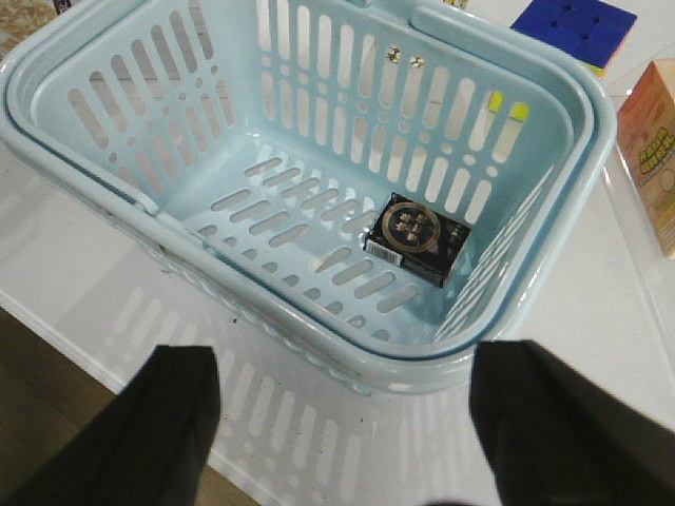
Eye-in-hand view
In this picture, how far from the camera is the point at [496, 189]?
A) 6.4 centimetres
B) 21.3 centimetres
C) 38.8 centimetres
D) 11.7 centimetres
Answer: C
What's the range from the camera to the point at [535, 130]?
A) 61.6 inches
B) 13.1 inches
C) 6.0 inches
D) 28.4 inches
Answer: B
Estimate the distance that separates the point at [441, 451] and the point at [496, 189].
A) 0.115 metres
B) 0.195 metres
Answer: B
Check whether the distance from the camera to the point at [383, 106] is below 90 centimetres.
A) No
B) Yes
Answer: B
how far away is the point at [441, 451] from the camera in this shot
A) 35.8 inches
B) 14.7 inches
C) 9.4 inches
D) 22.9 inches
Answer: B
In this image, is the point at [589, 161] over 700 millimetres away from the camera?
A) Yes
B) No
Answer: B
